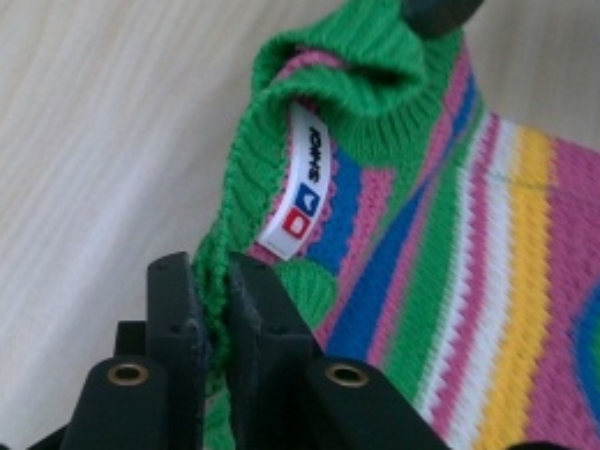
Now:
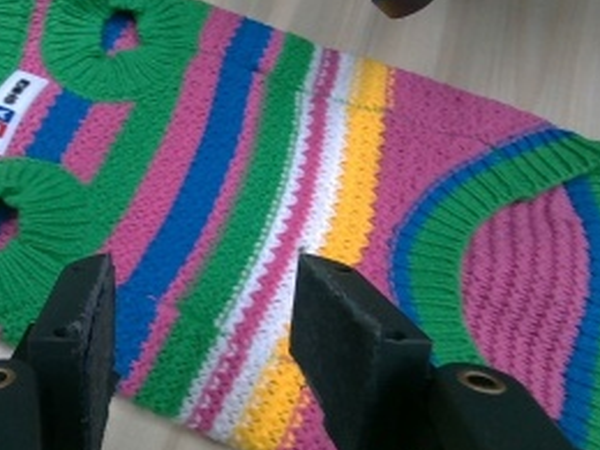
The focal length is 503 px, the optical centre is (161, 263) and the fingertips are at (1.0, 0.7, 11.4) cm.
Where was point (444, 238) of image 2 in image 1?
out of view
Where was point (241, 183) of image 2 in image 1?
[412, 271]
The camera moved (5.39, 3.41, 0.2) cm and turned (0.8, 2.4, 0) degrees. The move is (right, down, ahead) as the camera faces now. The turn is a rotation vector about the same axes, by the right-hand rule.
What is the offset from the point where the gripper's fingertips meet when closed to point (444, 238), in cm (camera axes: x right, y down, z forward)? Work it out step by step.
Same point in image 1: out of view, so can't triangulate
Estimated depth ~ 17.5 cm
Right of the camera = (x - centre x) * depth / focal length = (444 - 161) * 17.5 / 503 = 9.8 cm
Down from the camera = (y - centre y) * depth / focal length = (238 - 263) * 17.5 / 503 = -0.9 cm
Offset = (right, down, depth) - fingertips = (9.8, -0.9, 17.5) - (1.0, 0.7, 11.4) = (8.8, -1.6, 6.1) cm
Is that point where the fingertips would close? no
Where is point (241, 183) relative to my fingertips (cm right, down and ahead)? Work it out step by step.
Same point in image 1: (412, 271)
Lens distortion: small
Corrected for the turn = (412, 271) rotated by (-0.8, -2.4, 0) degrees = (386, 278)
Shift in x = 386 - 241 = 145 px
Pixels from centre = 386 - 161 = 225 px
Depth = (focal length * move right - pixels from centre * move ahead) / shift = (503 * 5.39 - 225 * 0.2) / 145 = (2711.17 - 45) / 145 = 2666.17 / 145 = 18.4 cm
Right of the camera = (x - centre x) * depth / focal length = (241 - 161) * 18.4 / 503 = 2.9 cm
Down from the camera = (y - centre y) * depth / focal length = (183 - 263) * 18.4 / 503 = -2.9 cm
Offset = (right, down, depth) - fingertips = (2.9, -2.9, 18.4) - (1.0, 0.7, 11.4) = (1.9, -3.6, 7.0) cm
Is that point where the fingertips would close? no
